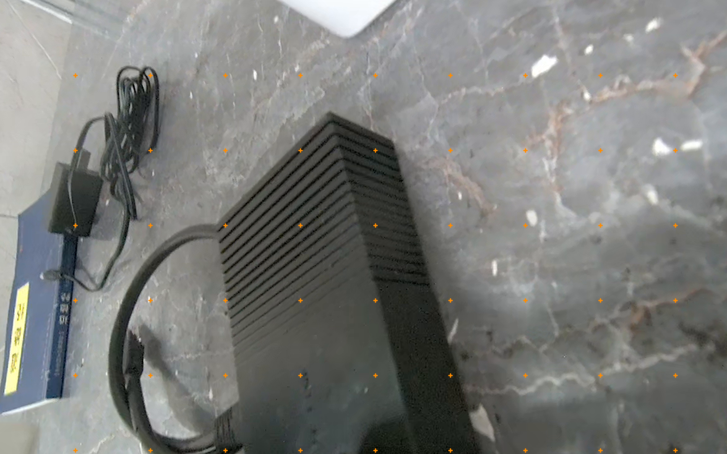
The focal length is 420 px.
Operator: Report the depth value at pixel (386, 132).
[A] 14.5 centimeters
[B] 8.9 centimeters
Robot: [A] 14.5 centimeters
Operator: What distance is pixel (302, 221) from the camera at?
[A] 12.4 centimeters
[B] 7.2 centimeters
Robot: [A] 12.4 centimeters
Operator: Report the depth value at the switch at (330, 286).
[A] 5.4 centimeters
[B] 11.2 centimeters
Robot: [B] 11.2 centimeters
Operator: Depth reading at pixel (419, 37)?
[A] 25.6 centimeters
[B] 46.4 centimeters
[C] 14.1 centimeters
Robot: [C] 14.1 centimeters
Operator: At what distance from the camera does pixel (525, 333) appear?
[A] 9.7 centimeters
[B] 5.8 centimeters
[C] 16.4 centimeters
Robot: [A] 9.7 centimeters
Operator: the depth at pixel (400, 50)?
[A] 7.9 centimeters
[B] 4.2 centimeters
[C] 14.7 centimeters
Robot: [C] 14.7 centimeters
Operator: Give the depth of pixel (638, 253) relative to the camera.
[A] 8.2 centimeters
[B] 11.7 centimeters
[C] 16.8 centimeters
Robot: [A] 8.2 centimeters
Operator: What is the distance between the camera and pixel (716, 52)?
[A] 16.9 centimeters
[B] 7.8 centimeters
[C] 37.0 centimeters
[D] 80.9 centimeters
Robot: [B] 7.8 centimeters
